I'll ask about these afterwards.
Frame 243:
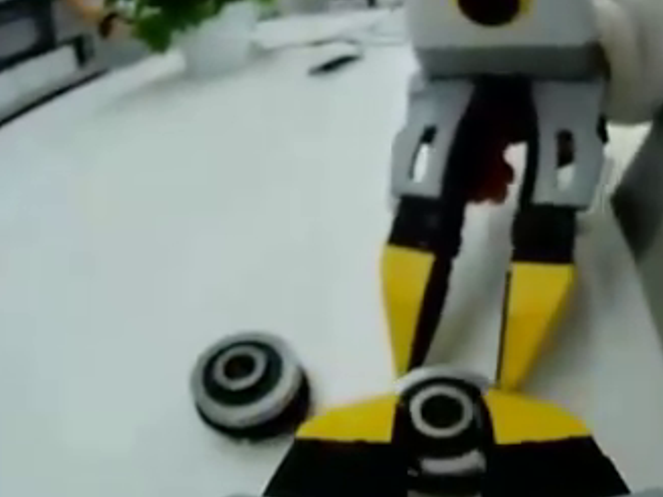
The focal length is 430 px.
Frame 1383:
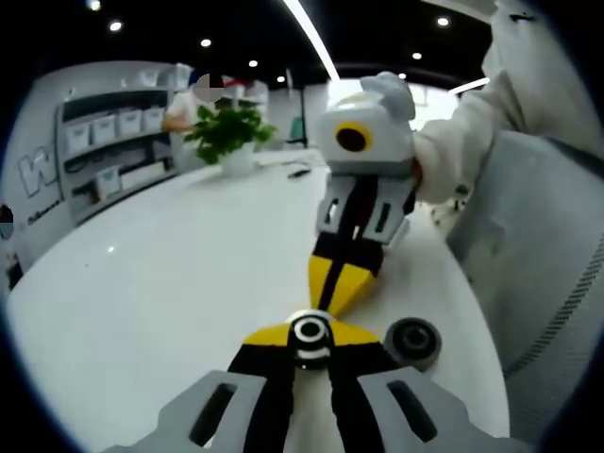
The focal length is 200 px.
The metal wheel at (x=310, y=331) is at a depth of 11 cm.
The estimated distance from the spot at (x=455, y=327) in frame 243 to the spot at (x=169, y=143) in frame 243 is 38 cm.
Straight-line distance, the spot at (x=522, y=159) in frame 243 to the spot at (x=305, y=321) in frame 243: 21 cm.
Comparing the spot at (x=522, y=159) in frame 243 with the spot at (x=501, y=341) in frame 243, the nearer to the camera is the spot at (x=501, y=341) in frame 243.
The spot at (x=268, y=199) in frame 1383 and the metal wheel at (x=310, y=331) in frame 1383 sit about 35 cm from each other.
